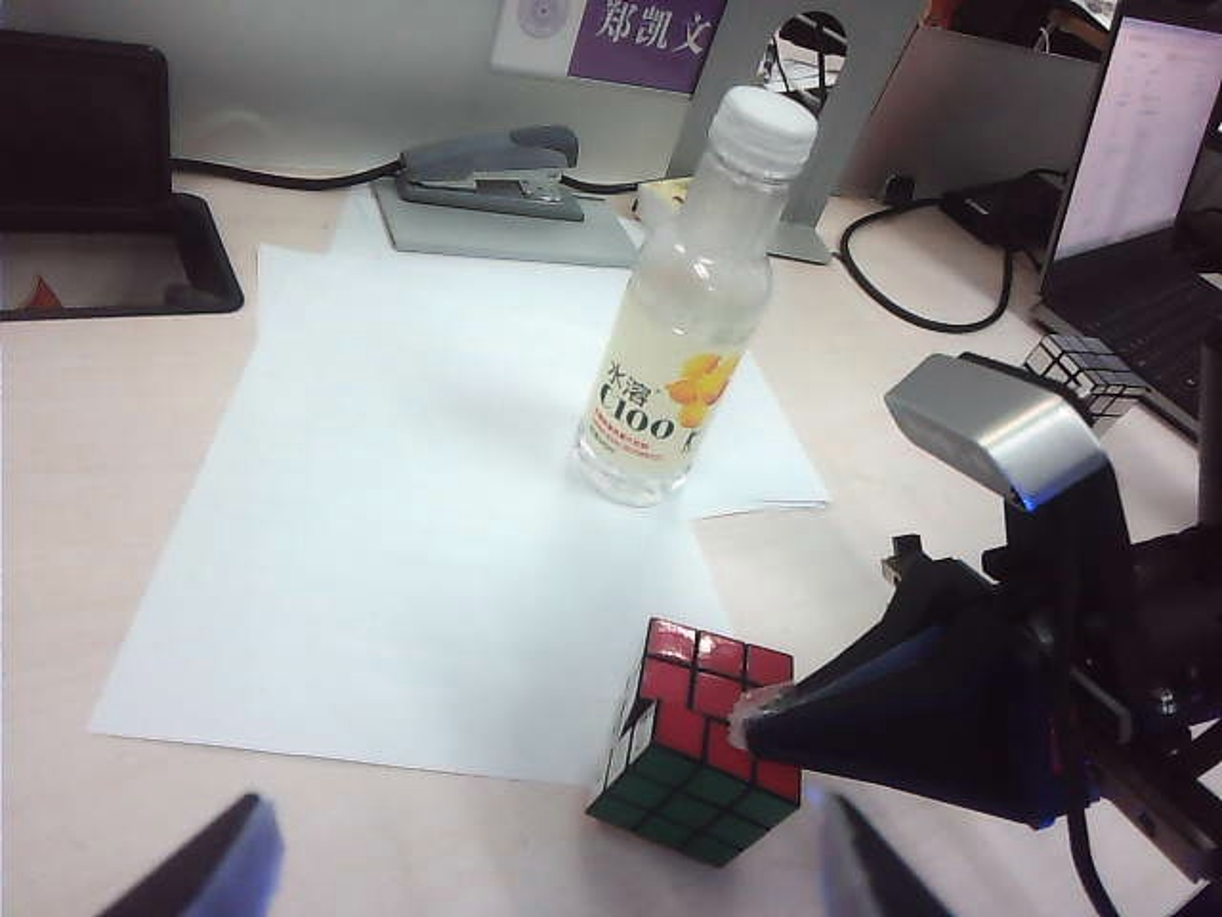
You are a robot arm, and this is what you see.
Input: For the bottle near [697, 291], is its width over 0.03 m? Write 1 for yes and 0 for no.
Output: 1
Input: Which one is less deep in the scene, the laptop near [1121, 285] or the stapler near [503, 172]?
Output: the stapler
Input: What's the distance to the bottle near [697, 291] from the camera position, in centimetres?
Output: approximately 37.3 cm
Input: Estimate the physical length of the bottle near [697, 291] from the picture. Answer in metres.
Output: approximately 0.205 m
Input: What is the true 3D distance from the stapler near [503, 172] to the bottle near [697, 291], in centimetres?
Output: approximately 29.1 cm
